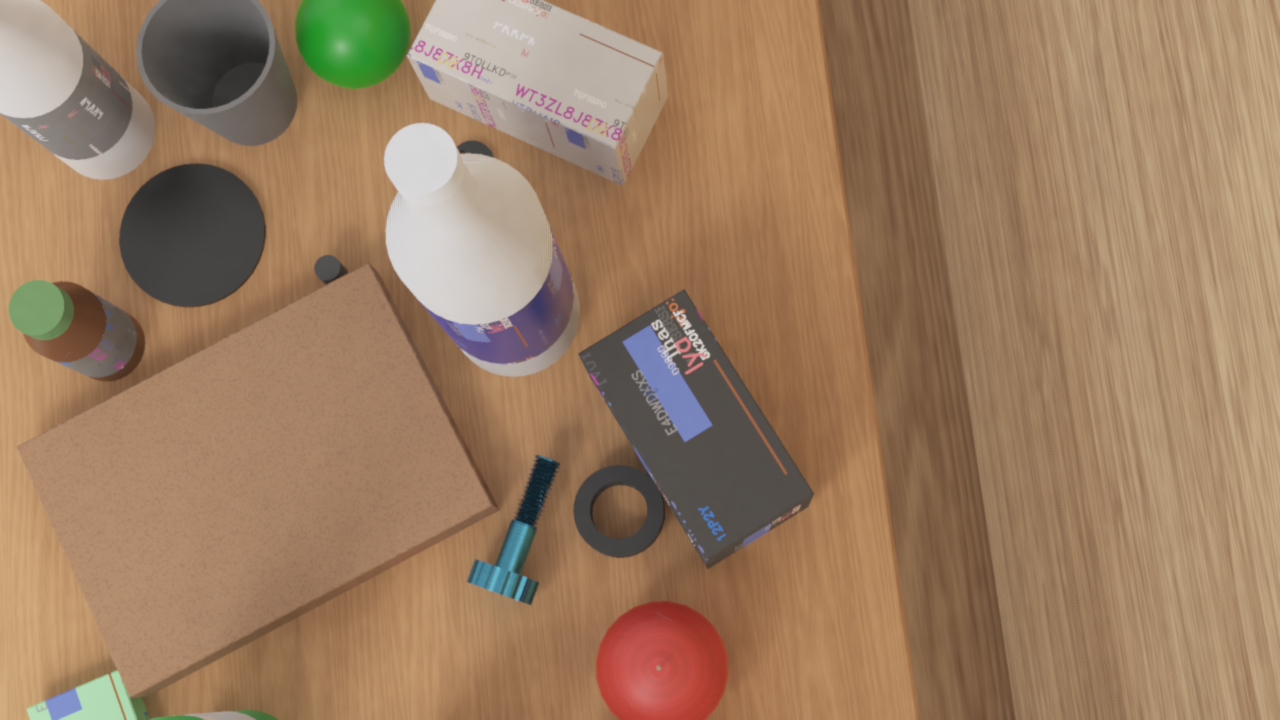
Q1. What is the depth value of the cap near [329, 269] in mm? A rough figure will do. Answer in JSON.
A1. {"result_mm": 970}

Q2. Compute the depth of the box near [544, 79] in camera coordinates. Answer in mm. A rough figure will do. Answer in JSON.
A2. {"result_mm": 931}

Q3. Looking at this photo, what's the depth of the surface at [101, 349] in mm? A rough figure will do. Answer in JSON.
A3. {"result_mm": 935}

Q4. Let me check the distance from the cap near [329, 269] to the surface at [1134, 138]. Answer in mm. A rough figure will do. Answer in JSON.
A4. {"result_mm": 456}

Q5. depth from camera for the bottle near [77, 329]
Answer in mm. A rough figure will do. Answer in JSON.
A5. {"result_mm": 908}

Q6. How far back from the lens is the surface at [372, 281] in mm? A rough figure will do. Answer in JSON.
A6. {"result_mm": 960}

Q7. The surface at [160, 234] — depth in mm? A rough figure will do. Answer in JSON.
A7. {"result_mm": 1000}

